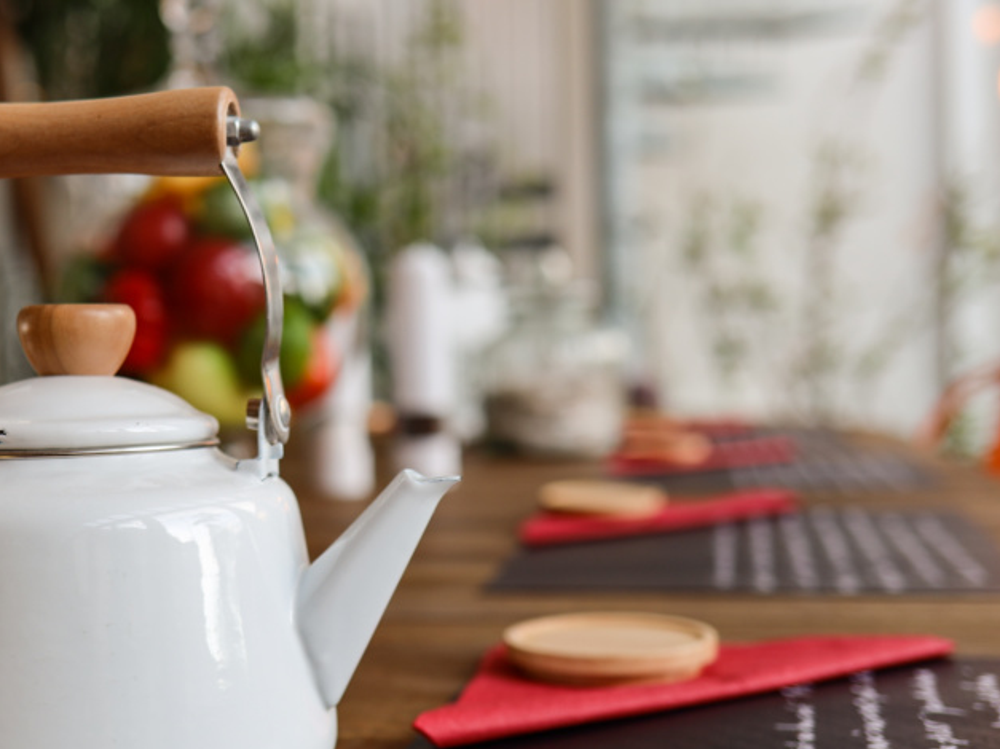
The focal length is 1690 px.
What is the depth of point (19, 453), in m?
0.538
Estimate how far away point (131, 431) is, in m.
0.542
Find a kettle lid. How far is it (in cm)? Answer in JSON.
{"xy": [70, 418], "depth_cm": 53.9}
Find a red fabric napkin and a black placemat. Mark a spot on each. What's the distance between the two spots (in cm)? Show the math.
Red fabric napkin: at (716, 681), depth ≈ 67.6 cm
Black placemat: at (787, 556), depth ≈ 97.8 cm
Gap across the image ≈ 11.9 cm
Depth gap = 97.8 − 67.6 = 30.2 cm
Distance = √(gap across the image² + depth gap²) = √(11.9² + 30.2²) = 32.5 cm
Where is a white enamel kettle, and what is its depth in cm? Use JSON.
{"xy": [85, 552], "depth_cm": 51.8}
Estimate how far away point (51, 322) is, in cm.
56.4
